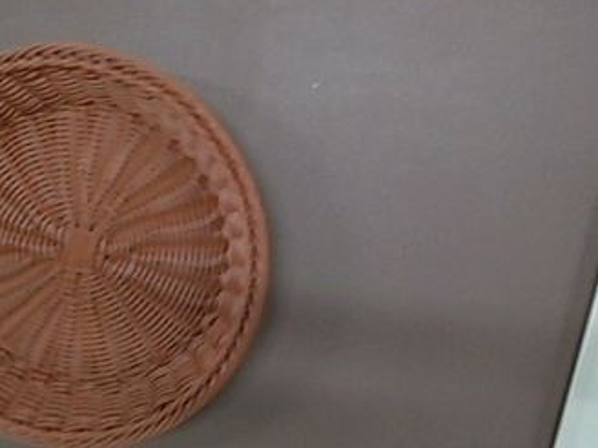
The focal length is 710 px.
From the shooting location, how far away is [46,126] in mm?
537

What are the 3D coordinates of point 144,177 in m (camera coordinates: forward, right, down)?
(0.535, -0.116, -0.034)

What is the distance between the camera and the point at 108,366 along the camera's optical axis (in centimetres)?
55.2

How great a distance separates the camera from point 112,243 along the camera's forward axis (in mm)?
540

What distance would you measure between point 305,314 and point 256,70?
190 mm

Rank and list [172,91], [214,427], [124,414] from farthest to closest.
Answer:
[214,427], [124,414], [172,91]

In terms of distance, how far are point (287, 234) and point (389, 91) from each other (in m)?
0.131

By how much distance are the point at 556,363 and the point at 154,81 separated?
370 millimetres

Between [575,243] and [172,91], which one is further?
[575,243]

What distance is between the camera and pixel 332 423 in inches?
22.05

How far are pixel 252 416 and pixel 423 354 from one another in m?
0.146

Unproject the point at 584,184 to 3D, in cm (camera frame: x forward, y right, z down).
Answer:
(53.6, 21.5, -2.9)

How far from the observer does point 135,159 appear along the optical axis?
0.535 metres

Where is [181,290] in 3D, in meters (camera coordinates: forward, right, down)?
(0.543, -0.091, 0.052)

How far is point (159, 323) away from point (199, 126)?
0.159m

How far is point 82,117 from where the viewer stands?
0.535m

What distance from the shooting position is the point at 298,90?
1.769 ft

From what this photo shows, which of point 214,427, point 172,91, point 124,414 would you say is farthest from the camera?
point 214,427

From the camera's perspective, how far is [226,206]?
0.520 m

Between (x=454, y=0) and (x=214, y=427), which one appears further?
(x=214, y=427)

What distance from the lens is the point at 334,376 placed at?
55.7 cm

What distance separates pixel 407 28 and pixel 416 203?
0.421 feet

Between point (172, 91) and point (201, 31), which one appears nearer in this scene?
point (172, 91)
